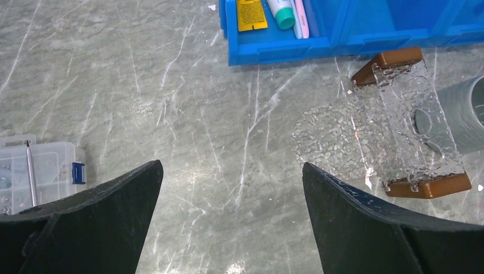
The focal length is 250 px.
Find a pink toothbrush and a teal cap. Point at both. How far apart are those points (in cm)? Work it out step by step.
Pink toothbrush: pixel (299, 11), depth ~ 38.8 cm
Teal cap: pixel (285, 15), depth ~ 37.0 cm
Offset in the image plane ~ 3.1 cm
Depth offset = 38.8 - 37.0 = 1.8 cm
Total distance = sqrt(offset in the image plane**2 + depth offset**2) = sqrt(3.1**2 + 1.8**2) = 3.6 cm
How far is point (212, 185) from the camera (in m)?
0.345
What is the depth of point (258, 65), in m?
0.385
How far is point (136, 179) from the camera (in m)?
0.113
